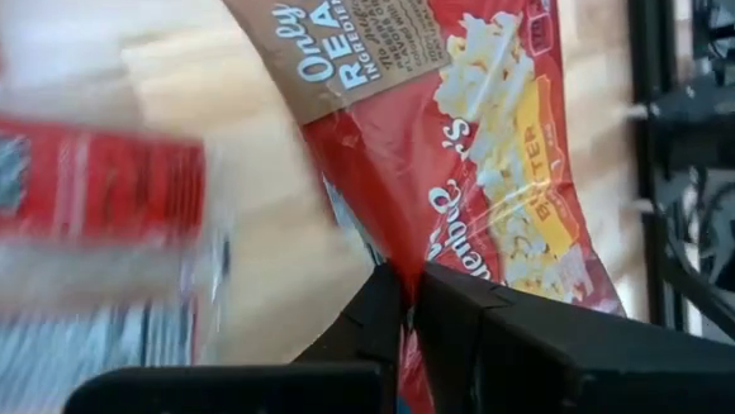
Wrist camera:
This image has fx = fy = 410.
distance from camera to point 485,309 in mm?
approx. 63 mm
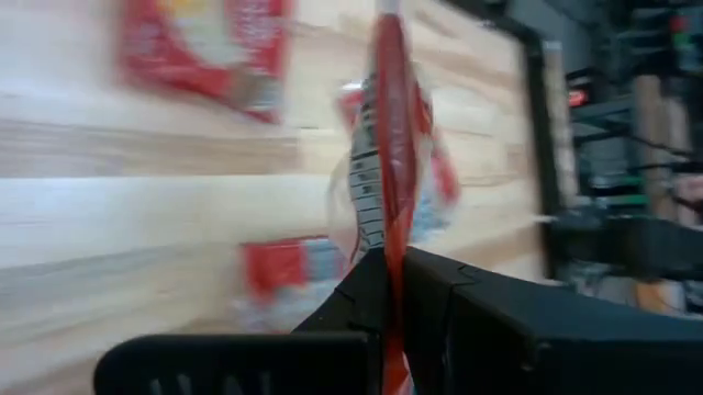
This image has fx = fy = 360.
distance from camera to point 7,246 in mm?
approx. 150 mm
